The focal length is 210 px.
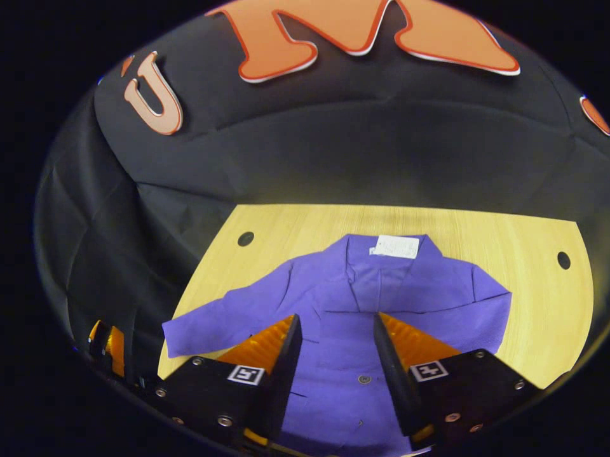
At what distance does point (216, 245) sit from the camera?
62.6cm

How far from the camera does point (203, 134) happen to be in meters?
0.373

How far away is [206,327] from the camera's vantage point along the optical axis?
0.401 m

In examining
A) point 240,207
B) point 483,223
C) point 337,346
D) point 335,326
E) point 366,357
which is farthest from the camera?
point 240,207

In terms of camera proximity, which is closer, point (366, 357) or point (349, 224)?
point (366, 357)

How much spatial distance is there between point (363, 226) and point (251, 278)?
1.035 feet

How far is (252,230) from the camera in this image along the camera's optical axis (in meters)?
0.613

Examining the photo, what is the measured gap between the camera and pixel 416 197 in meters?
0.413

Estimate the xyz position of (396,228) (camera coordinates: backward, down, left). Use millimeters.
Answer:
(-454, -2, -218)

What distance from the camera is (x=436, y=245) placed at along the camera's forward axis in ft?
1.255

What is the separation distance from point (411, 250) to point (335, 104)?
0.344m

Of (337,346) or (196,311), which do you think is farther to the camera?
(196,311)

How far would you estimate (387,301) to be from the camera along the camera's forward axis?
0.335 m

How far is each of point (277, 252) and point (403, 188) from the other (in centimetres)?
35.0

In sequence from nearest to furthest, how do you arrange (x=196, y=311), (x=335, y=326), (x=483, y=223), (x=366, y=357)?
(x=366, y=357) → (x=335, y=326) → (x=483, y=223) → (x=196, y=311)

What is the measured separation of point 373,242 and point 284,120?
334 millimetres

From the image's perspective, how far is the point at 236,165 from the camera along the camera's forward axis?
46.8cm

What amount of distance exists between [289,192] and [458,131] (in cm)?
43.7

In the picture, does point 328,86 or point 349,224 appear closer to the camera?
point 328,86

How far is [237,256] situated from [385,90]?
55.1 centimetres

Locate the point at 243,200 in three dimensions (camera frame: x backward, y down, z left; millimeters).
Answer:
(-664, -105, 210)

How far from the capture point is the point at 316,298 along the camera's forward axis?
15.01 inches

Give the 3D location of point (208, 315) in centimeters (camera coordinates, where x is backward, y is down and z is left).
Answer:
(-42.5, 23.6, 24.5)
